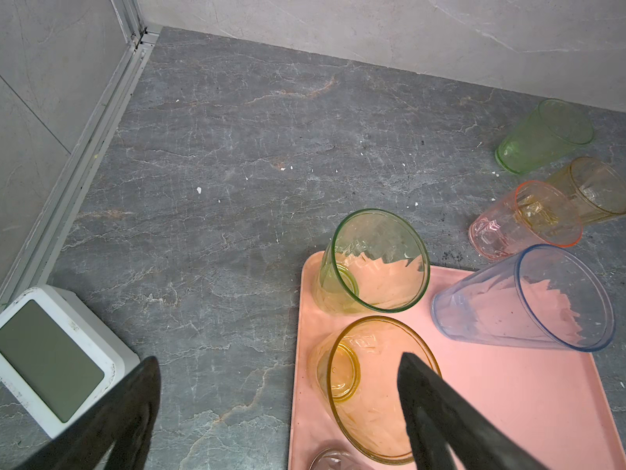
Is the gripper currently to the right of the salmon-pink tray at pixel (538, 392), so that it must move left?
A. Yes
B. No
B.
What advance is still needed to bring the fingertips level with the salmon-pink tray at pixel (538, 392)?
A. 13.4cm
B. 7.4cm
A.
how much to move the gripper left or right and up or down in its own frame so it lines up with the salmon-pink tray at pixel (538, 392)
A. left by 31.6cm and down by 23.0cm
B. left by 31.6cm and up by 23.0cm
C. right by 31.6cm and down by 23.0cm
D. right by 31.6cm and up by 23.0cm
C.
